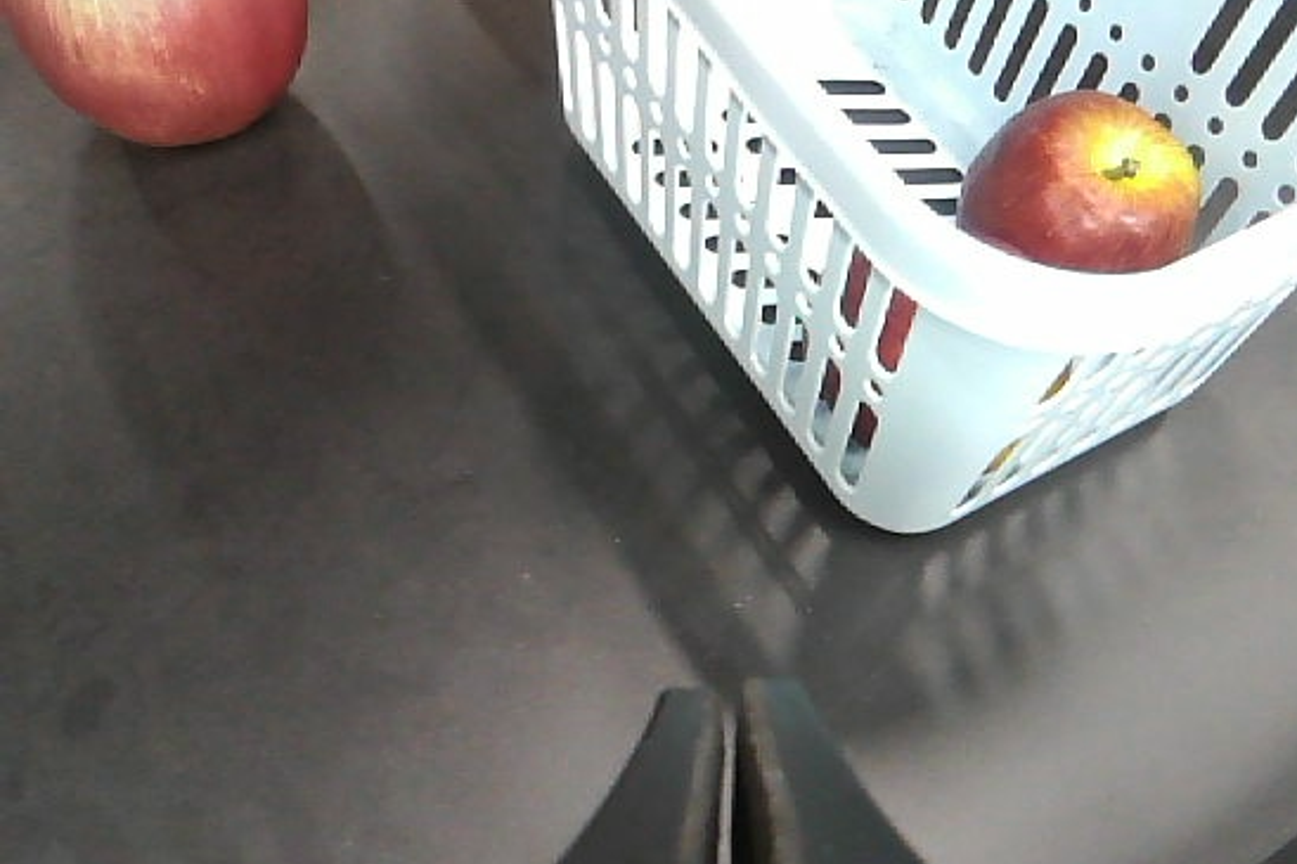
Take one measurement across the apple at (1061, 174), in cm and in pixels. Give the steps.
Real size ≈ 6.8 cm
Opposite edges: (975, 156), (1197, 204)
Size in the image = √((1197 − 975)² + (204 − 156)²) = 227 px
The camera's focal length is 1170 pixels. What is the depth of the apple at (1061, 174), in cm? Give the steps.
Distance from the camera = focal length × real size / size in the image = 1170 × 6.8 / 227 = 35.0 cm
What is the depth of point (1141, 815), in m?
0.33
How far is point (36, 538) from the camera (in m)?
0.33
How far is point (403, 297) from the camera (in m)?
0.40
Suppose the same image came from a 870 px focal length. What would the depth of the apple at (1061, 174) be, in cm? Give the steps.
Distance from the camera = focal length × real size / size in the image = 870 × 6.8 / 227 = 26.1 cm
